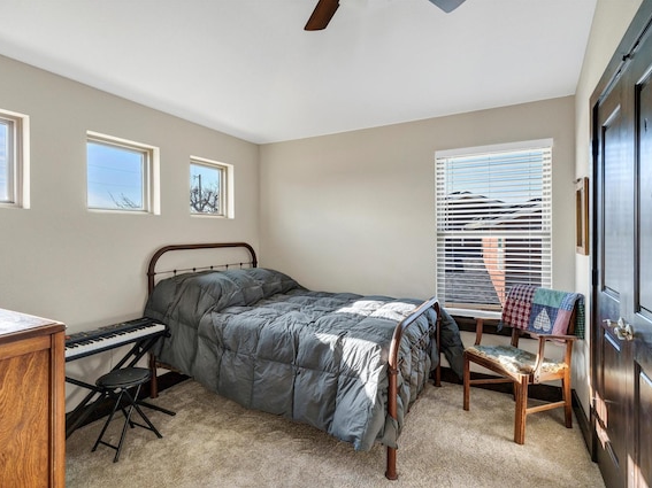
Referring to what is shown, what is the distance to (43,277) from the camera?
2.35m

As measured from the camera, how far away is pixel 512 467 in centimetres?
208

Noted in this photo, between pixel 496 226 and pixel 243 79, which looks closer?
pixel 243 79

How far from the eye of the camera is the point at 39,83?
7.66 ft

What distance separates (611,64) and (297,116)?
241 cm

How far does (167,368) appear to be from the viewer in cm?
293

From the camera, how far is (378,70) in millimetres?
2472

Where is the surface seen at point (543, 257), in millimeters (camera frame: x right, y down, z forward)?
(1839, 117, 3024)

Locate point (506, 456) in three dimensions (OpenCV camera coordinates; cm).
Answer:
(110, 130, 218)

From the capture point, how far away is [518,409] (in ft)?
7.61

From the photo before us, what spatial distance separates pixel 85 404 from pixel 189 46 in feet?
8.21

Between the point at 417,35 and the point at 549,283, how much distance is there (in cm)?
227

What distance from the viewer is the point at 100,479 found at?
6.44 feet

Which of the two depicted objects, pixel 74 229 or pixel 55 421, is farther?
pixel 74 229

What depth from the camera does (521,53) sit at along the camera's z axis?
2265mm

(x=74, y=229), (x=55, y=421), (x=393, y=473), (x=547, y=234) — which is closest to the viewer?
(x=55, y=421)

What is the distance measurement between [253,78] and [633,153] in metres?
2.28

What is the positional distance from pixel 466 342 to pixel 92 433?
3.06 meters

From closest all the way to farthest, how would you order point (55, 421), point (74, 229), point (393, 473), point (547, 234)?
point (55, 421), point (393, 473), point (74, 229), point (547, 234)

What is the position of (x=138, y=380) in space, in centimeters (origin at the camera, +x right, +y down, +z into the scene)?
(-125, 91, 231)

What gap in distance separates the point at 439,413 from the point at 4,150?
3567mm

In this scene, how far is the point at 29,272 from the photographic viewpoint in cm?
228

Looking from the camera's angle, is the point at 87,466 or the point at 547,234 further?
the point at 547,234
